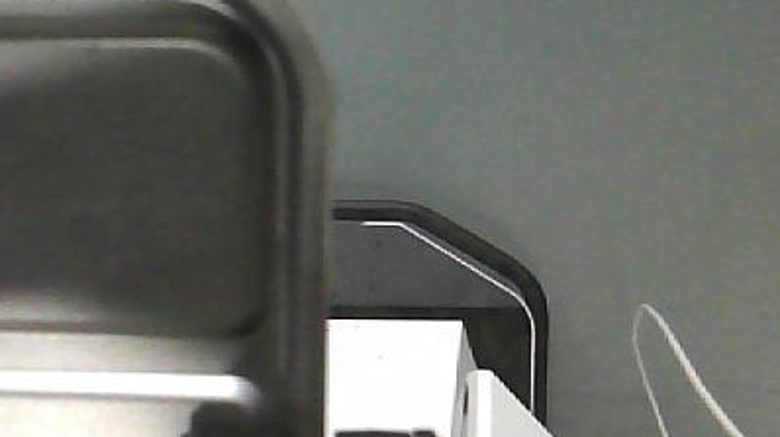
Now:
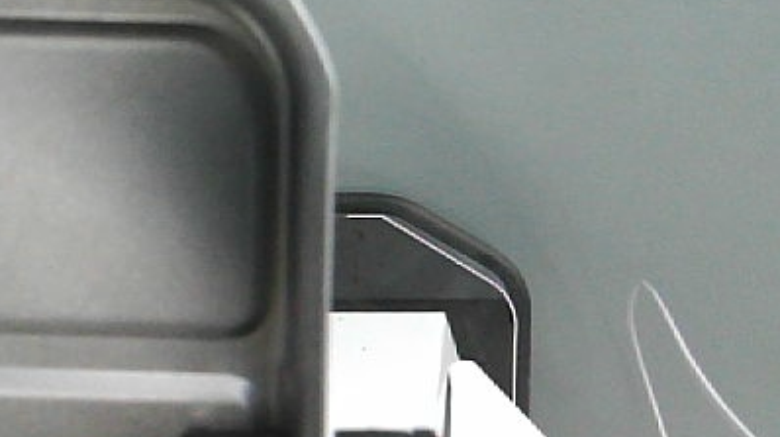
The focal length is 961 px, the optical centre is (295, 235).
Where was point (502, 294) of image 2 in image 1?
[521, 305]
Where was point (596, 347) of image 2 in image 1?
[616, 363]
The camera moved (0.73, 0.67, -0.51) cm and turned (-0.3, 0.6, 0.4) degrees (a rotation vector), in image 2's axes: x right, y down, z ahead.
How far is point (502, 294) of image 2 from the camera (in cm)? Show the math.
Match in image 1: (521, 305)
Lens distortion: small
With the camera's turn undone = (521, 305) rotated by (0.3, -0.6, -0.4) degrees = (511, 298)
Parallax in x = 511 - 502 = 9 px, too small to triangulate
Depth by eye ≈ 90.1 cm
